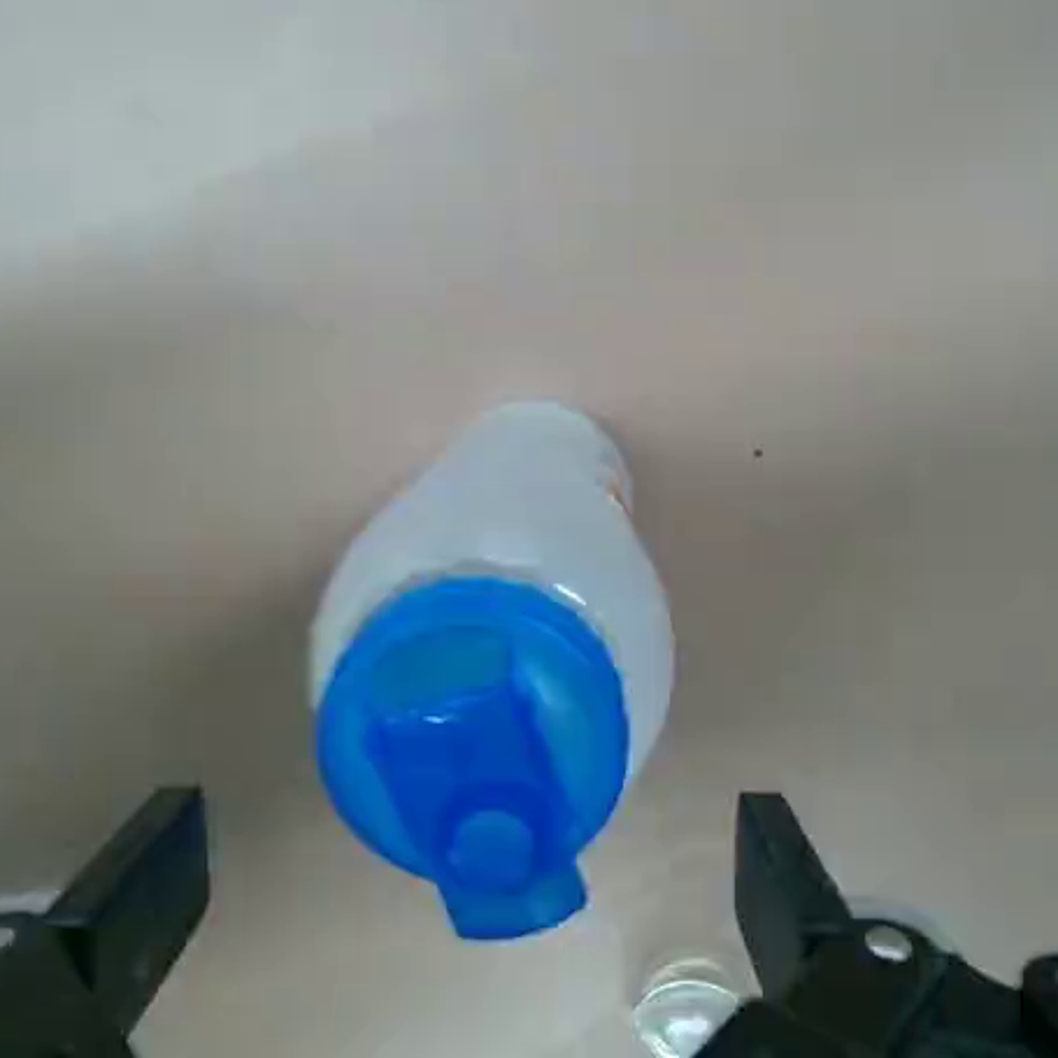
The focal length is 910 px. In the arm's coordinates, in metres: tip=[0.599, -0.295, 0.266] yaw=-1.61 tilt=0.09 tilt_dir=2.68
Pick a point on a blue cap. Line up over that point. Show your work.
Blue cap: pixel (470, 733)
Going straight down, the gripper lands at: (482, 777)
Gap right in the image ≈ -0.002 m
Gap up in the image ≈ 0.008 m
Image right, in the arm's axes = (cos(yaw), sin(yaw)) = (cos(-1.61), sin(-1.61)) = (-0.039, -0.999)
Image up, in the arm's axes = (-sin(yaw), cos(yaw)) = (0.999, -0.039)
Move = gap right × image right + gap up × image up = -0.002 × (-0.039, -0.999) + 0.008 × (0.999, -0.039) = (0.008, 0.002) m
Target = tip + move = (0.599, -0.295) + (0.008, 0.002) = (0.607, -0.293) m
Distance to move = √(0.008² + 0.002²) = 0.008 m
Lined up before moving (within 0.02 m)? 0.008 < 0.02, so yes
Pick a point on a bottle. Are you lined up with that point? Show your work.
Bottle: pixel (491, 649)
Going straight down, the gripper lands at: (482, 777)
Gap right in the image ≈ 0.001 m
Gap up in the image ≈ 0.020 m
Image right, in the arm's axes = (cos(yaw), sin(yaw)) = (cos(-1.61), sin(-1.61)) = (-0.039, -0.999)
Image up, in the arm's axes = (-sin(yaw), cos(yaw)) = (0.999, -0.039)
Move = gap right × image right + gap up × image up = 0.001 × (-0.039, -0.999) + 0.020 × (0.999, -0.039) = (0.020, -0.002) m
Target = tip + move = (0.599, -0.295) + (0.020, -0.002) = (0.619, -0.297) m
Distance to move = √(0.020² + (-0.002)²) = 0.02010 m
Lined up (within 0.02 m)? 0.02010 ≥ 0.02, so no
